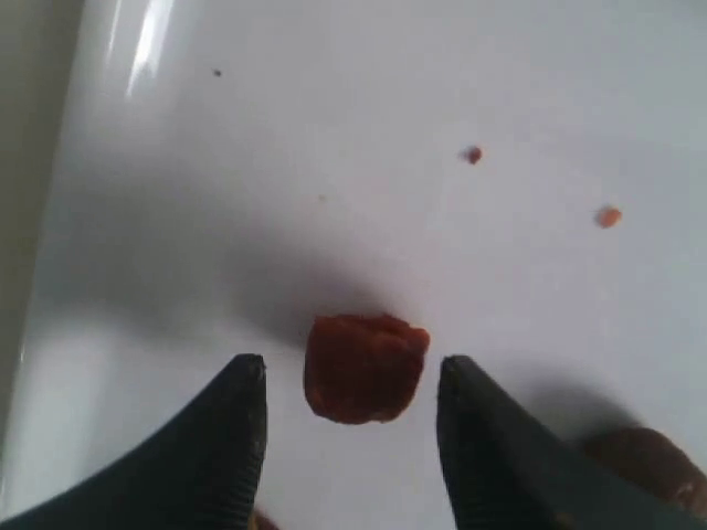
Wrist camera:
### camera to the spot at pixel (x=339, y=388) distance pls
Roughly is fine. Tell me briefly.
The range from the camera to the spot at pixel (x=339, y=388) is 12 centimeters.

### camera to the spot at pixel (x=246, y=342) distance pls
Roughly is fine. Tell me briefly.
The range from the camera to the spot at pixel (x=246, y=342) is 14 centimeters.

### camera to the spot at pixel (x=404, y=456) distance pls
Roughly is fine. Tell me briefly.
The range from the camera to the spot at pixel (x=404, y=456) is 14 centimeters.

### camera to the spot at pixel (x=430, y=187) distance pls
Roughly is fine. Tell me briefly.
The range from the camera to the spot at pixel (x=430, y=187) is 12 centimeters.

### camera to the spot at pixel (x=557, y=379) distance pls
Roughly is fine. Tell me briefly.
The range from the camera to the spot at pixel (x=557, y=379) is 13 centimeters.

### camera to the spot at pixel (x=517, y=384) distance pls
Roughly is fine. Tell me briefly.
The range from the camera to the spot at pixel (x=517, y=384) is 14 centimeters.

